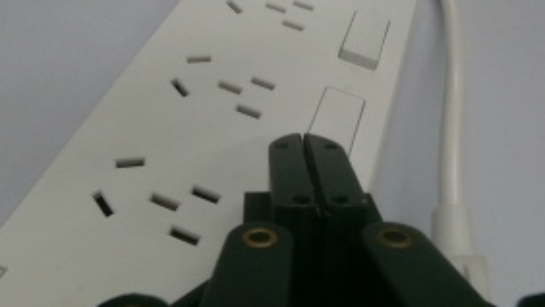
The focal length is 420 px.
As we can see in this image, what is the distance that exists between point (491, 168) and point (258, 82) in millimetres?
98

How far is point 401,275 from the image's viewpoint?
63mm

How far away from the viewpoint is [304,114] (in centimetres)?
13.6

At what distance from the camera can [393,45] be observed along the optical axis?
15.9 centimetres

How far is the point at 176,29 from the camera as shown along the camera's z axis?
148 millimetres

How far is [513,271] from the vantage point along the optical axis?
0.471 ft

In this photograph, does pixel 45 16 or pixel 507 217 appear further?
pixel 45 16

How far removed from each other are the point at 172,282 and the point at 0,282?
0.04m

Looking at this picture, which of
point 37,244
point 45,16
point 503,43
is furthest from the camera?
point 503,43

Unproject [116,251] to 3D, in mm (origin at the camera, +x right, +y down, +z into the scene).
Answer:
(-39, 25, 104)

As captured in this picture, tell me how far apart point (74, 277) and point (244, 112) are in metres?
0.07

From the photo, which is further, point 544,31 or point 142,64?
point 544,31

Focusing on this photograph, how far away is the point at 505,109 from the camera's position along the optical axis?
183 mm

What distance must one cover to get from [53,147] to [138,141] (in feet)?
0.15

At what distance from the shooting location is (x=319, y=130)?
5.23 inches

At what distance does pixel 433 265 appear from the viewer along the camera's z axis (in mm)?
66

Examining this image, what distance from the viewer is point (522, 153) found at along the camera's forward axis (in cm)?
17.1

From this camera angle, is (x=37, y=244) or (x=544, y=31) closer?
(x=37, y=244)

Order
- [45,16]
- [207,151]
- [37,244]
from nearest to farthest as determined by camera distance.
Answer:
[37,244] → [207,151] → [45,16]

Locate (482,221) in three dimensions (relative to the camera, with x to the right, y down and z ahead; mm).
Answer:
(75, 24, 153)

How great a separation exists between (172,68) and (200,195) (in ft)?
0.15

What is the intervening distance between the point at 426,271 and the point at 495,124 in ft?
0.45

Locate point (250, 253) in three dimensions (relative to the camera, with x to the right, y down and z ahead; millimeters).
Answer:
(-4, 16, 68)
